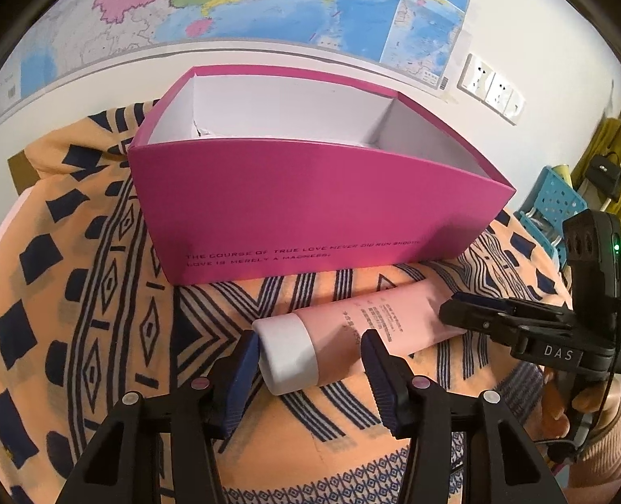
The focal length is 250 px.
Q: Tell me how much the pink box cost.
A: Can't tell from the photo
Q: Could you work out the distance between the open pink box at pixel <318, 205> and pixel <457, 404> (centimeters)? No need to be exact.
A: about 11 cm
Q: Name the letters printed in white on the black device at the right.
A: DAS
Q: Tell me the distance between the camera and pixel <243, 461>. (Unit: centimeters) No need to be exact.
A: about 9 cm
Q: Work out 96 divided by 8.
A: 12
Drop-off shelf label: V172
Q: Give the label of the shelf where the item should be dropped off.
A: The drop-off shelf is labelled V172.
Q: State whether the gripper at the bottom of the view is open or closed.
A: The gripper is open.
